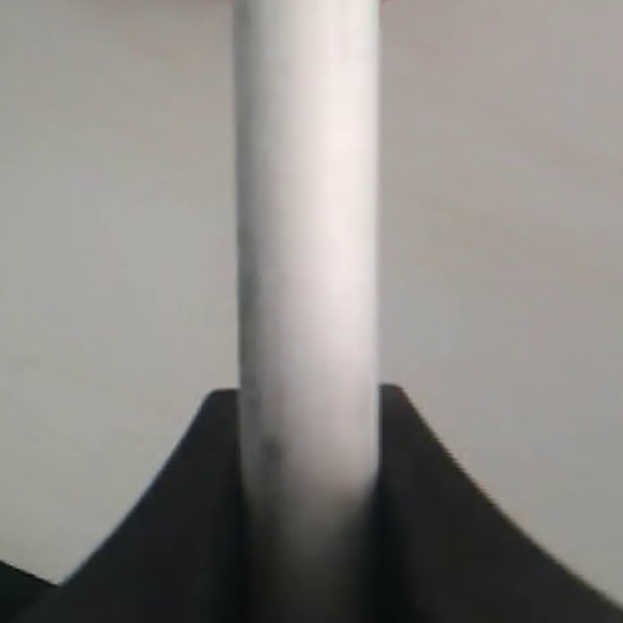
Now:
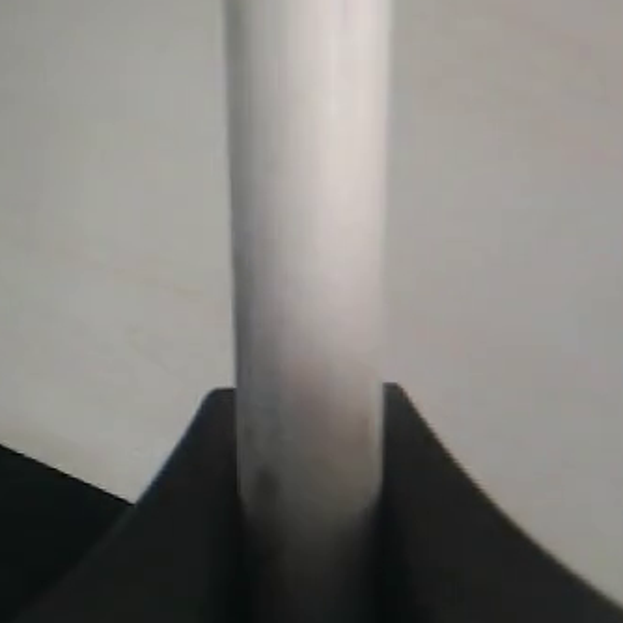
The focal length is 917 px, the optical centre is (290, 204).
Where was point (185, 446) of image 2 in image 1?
on the gripper
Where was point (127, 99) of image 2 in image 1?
[125, 246]
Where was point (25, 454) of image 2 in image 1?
[4, 558]
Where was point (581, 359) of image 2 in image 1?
[451, 434]
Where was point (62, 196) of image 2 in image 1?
[66, 323]
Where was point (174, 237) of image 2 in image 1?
[151, 352]
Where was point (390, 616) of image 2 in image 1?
on the gripper
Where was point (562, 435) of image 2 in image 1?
hidden
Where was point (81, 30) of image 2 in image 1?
[96, 198]
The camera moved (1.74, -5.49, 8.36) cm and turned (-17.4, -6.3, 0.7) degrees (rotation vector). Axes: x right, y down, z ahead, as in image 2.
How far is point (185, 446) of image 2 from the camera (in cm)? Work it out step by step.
In image 1: it moves with the camera, so can't triangulate
Estimated depth: about 10.0 cm
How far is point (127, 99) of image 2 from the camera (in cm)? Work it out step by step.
In image 1: (125, 246)
Lens distortion: small
Corrected for the turn = (125, 246) rotated by (17.4, 6.3, -0.7) degrees = (223, -35)
Disparity in y = -35 - 99 = -134 px
Pixels from centre = -35 - 204 = -239 px
Depth = (focal length * move down - pixels from centre * move ahead) / disparity = (917 * (-5.49) - (-239) * 8.36) / (-134) = (-5034.33 - (-1998.04)) / (-134) = -3036.29 / (-134) = 22.7 cm
